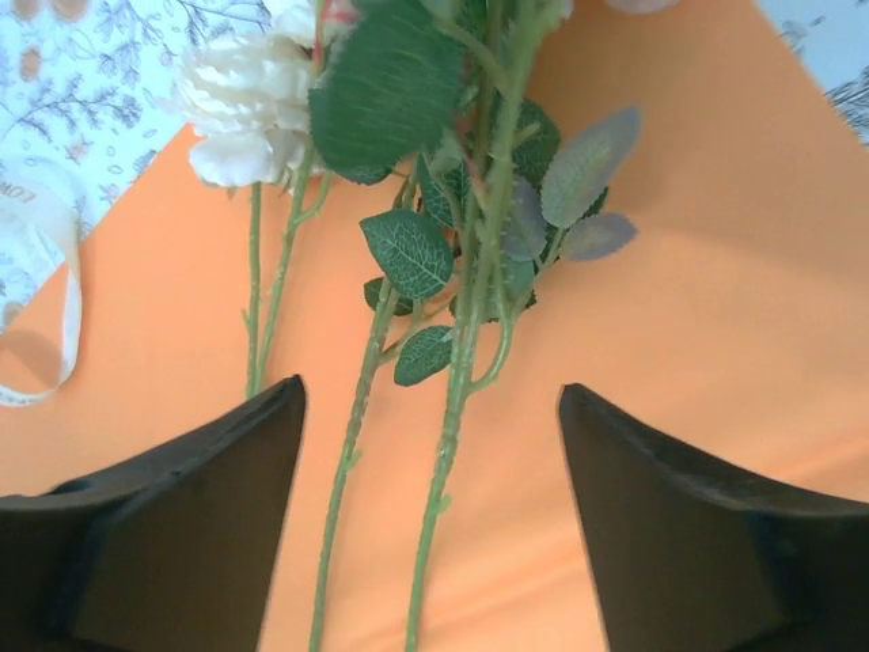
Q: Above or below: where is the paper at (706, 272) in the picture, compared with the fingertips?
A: Above.
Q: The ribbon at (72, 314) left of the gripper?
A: Yes.
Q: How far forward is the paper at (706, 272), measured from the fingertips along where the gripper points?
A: 5 cm.
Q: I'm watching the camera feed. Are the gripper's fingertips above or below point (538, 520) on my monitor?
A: Above.
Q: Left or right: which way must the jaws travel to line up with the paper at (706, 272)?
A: Right.
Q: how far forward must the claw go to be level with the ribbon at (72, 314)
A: 13 cm.
